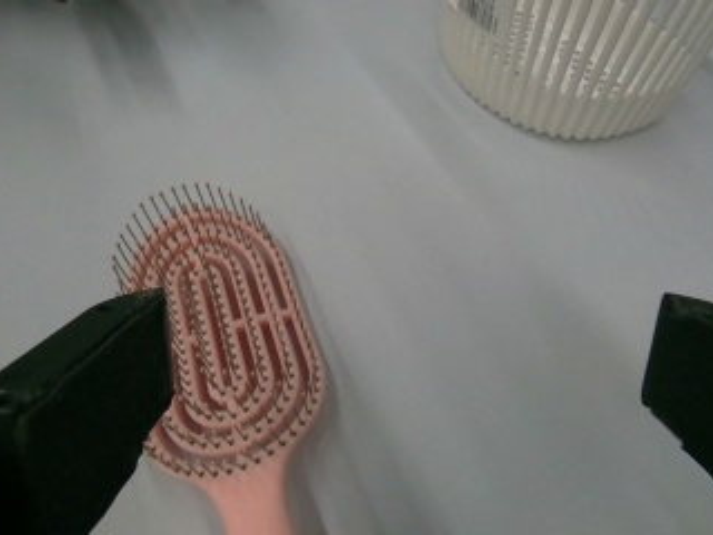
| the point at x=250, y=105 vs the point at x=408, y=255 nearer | the point at x=408, y=255 |
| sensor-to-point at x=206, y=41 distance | 32.4 cm |
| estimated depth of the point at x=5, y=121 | 28.4 cm |
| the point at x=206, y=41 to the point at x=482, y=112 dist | 19.0 cm |
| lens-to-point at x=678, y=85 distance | 24.1 cm |
